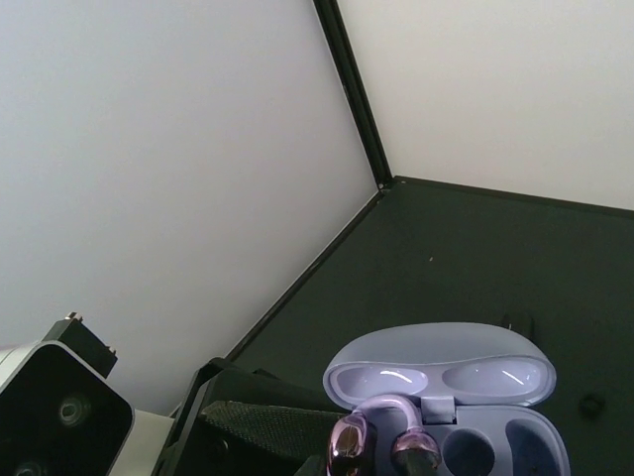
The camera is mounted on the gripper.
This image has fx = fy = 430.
[request] Seen from the camera, which is farther off, the spot at pixel (450, 405) or the spot at pixel (395, 172)? Reply in plain English.
[reply] Probably the spot at pixel (395, 172).
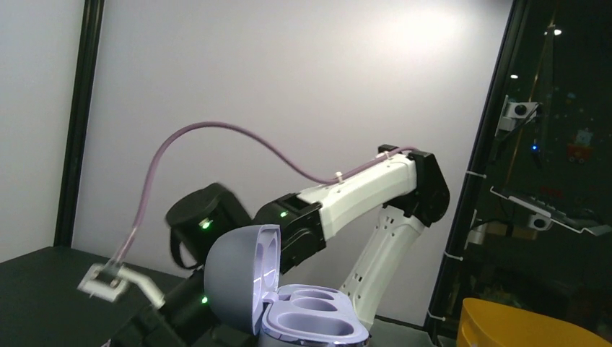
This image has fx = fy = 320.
[request] Seen from the camera, which is farther off, the spot at pixel (525, 195) or the spot at pixel (432, 310)? Reply in plain English.
[reply] Probably the spot at pixel (432, 310).
